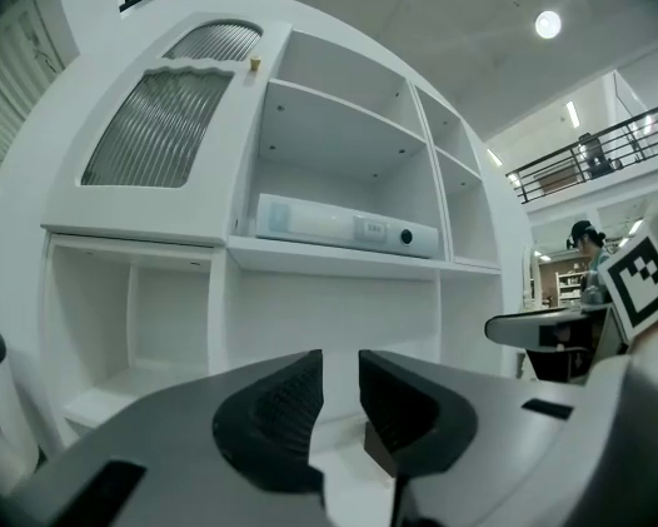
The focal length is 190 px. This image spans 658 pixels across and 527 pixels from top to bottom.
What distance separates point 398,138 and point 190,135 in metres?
0.43

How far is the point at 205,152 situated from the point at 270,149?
30.3 centimetres

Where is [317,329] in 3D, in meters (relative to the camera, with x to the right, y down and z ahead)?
(-0.032, 0.176, 0.488)

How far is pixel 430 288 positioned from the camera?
0.66m

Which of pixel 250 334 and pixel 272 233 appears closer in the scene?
pixel 272 233

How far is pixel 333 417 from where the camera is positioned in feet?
1.52

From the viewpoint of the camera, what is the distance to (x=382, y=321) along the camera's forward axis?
0.56 m

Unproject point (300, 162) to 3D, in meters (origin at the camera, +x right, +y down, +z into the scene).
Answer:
(-0.084, -0.294, 0.505)

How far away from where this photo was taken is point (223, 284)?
207 millimetres

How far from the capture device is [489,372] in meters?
0.44

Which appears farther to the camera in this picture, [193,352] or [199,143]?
[193,352]

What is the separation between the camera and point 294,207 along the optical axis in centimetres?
24.3

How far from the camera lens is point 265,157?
0.48 m

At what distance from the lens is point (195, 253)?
0.20 m

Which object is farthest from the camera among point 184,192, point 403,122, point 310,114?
point 403,122

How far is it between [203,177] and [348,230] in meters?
0.20

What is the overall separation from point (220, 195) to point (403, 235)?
27.3cm

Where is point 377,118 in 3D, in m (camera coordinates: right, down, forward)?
(0.102, -0.318, 0.342)

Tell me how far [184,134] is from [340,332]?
53.8cm

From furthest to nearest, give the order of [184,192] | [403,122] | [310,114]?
[403,122] > [310,114] > [184,192]

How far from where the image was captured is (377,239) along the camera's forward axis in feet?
0.93

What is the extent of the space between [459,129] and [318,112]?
0.63 m

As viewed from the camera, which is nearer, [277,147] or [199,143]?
[199,143]
